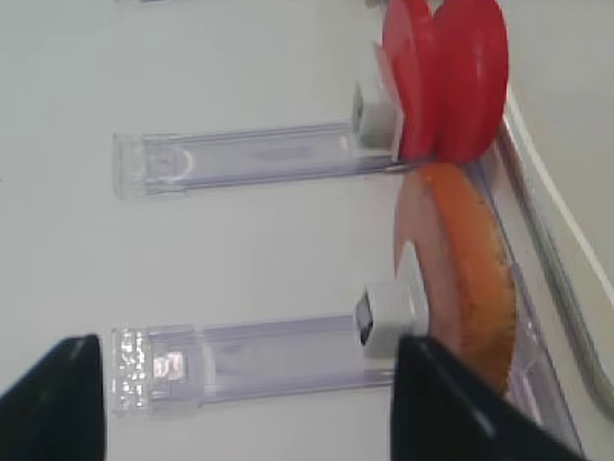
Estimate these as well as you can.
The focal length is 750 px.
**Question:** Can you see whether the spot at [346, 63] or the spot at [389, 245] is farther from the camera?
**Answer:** The spot at [346, 63].

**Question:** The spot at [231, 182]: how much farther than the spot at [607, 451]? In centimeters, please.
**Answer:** 6.6 centimeters.

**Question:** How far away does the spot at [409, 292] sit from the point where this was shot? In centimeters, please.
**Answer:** 30.3 centimeters.

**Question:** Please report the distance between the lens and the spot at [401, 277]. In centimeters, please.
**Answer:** 31.4 centimeters.

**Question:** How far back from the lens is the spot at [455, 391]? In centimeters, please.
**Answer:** 9.9 centimeters.

